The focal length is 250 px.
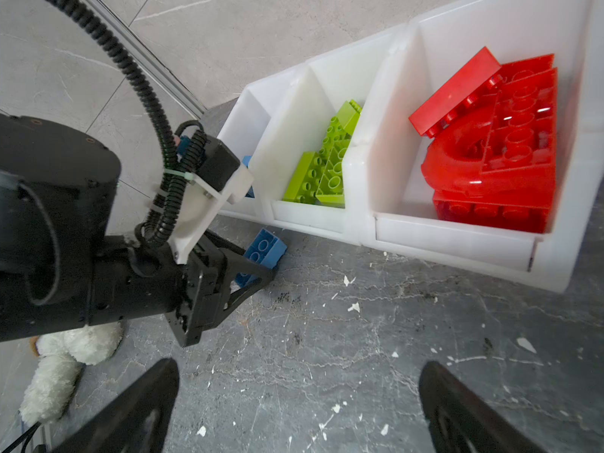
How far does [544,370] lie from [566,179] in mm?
100

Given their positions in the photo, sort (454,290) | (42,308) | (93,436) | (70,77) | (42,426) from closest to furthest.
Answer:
(93,436)
(42,308)
(454,290)
(42,426)
(70,77)

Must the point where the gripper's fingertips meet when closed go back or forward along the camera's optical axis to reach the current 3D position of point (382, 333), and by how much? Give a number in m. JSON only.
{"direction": "forward", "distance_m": 0.106}

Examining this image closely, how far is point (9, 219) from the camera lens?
10.9 cm

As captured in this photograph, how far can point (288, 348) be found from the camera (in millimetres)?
241

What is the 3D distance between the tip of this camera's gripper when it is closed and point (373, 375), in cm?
12.4

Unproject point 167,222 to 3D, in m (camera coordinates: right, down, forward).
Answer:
(-0.089, -0.002, 0.167)

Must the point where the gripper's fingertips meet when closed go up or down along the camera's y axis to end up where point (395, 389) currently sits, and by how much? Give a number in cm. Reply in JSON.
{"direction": "down", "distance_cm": 5.7}

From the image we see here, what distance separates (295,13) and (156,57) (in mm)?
441

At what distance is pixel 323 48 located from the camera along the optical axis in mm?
455

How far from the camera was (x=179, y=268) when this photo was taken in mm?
200

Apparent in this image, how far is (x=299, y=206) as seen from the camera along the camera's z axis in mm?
247

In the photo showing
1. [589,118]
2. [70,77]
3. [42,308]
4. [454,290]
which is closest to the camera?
[589,118]

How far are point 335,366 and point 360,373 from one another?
2.2cm

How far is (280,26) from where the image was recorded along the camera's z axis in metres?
0.453

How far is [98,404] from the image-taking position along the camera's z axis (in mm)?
382

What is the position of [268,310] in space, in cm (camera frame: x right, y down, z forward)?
(-3.7, 8.5, 27.4)

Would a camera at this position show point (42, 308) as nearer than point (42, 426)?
Yes

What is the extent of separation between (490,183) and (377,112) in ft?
0.296

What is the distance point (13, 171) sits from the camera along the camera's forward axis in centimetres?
10.1

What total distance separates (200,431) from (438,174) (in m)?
0.314

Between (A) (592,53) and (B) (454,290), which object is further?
(B) (454,290)

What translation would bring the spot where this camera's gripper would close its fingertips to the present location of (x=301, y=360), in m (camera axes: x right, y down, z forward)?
(0.001, 0.062, 0.134)

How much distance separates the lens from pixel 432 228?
0.551ft

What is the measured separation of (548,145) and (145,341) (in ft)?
1.620

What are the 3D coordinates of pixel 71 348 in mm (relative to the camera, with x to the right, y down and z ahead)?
(-368, 184, 400)

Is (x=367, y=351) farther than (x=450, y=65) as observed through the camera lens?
No
